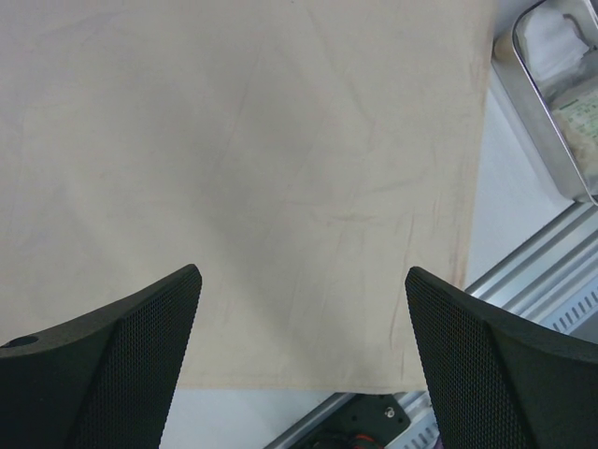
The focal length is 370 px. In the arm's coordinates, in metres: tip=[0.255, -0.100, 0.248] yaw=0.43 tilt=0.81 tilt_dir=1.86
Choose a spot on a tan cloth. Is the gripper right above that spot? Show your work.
Tan cloth: pixel (285, 145)
Going straight down, the gripper lands at: (271, 231)
Gap right in the picture ≈ 0.014 m
Gap up in the picture ≈ 0.089 m
Picture right, in the arm's axes = (cos(yaw), sin(yaw)) = (cos(0.43), sin(0.43)) = (0.909, 0.417)
Picture up, in the arm's axes = (-sin(yaw), cos(yaw)) = (-0.417, 0.909)
Move = gap right × picture right + gap up × picture up = 0.014 × (0.909, 0.417) + 0.089 × (-0.417, 0.909) = (-0.024, 0.087) m
Goal = tip + move = (0.255, -0.100) + (-0.024, 0.087) = (0.231, -0.013) m
Length of the move = √((-0.024)² + 0.087²) = 0.090 m
Lined up (within 0.02 m)? 0.090 ≥ 0.02, so no
